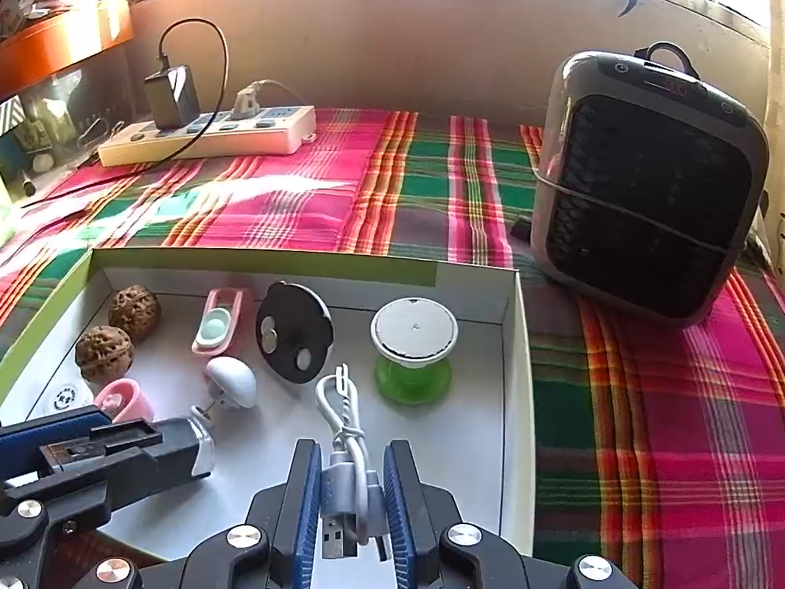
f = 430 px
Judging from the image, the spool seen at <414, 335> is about 0.04 metres long.
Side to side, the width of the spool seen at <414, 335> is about 0.03 metres.
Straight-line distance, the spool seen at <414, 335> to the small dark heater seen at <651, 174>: 0.13 metres.
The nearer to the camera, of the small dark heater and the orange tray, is the small dark heater.
